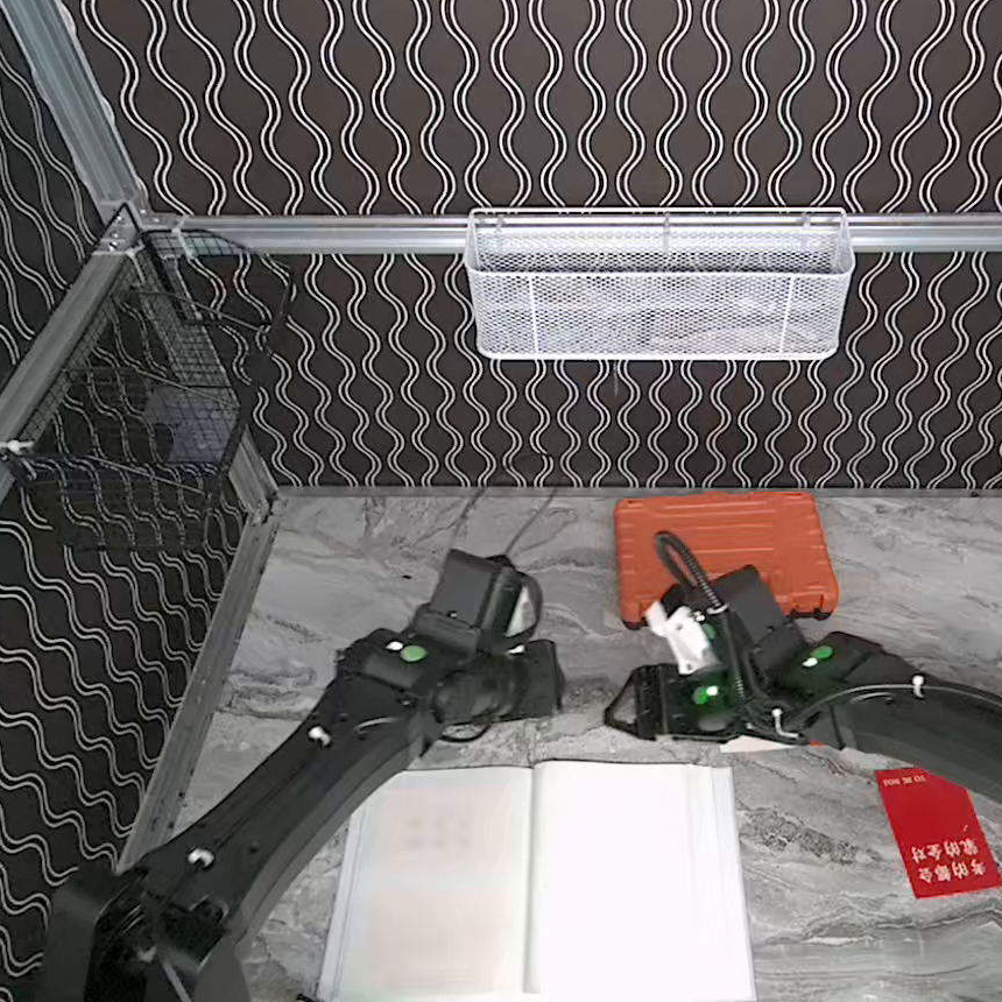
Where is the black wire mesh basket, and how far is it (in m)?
(162, 375), 1.051 m
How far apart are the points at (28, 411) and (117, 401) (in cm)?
22.1
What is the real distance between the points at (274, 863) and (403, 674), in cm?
14.9
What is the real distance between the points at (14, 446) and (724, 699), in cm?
62.6
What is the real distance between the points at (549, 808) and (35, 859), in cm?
48.4
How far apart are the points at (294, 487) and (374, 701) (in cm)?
81.7
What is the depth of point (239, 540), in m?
1.249
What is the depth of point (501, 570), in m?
0.661
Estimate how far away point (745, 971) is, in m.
0.833
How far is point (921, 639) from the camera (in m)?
1.068
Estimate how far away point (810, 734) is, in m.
0.650
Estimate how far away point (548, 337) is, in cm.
92.8
